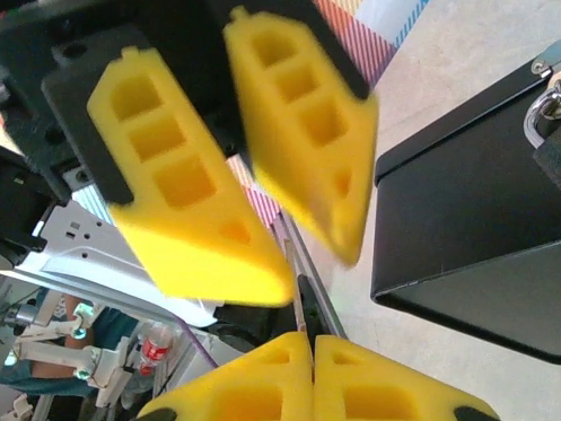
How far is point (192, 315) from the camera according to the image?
494mm

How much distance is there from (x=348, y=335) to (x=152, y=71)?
46.7cm

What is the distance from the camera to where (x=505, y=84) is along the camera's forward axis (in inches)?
7.41

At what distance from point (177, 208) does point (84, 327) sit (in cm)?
137.1

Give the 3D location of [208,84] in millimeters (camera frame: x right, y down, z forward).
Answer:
(-23, -40, 140)

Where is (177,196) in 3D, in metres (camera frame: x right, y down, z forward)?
(-0.022, -0.003, 0.097)

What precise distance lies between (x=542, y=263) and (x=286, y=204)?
10.4 cm

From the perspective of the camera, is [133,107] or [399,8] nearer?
[133,107]

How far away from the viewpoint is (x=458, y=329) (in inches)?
10.15

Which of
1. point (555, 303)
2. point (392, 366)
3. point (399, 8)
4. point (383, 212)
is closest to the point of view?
point (392, 366)

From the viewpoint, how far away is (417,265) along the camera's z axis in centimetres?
20.2

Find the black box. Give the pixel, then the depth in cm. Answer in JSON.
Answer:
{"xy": [492, 260], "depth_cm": 16.7}

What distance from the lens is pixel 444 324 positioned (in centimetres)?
25.3

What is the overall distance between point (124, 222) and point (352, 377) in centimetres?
5.2

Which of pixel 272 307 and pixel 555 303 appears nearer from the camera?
pixel 555 303

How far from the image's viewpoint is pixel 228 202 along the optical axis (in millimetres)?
92

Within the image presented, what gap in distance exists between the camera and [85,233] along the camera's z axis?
0.440 m

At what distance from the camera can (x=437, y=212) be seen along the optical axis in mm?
202
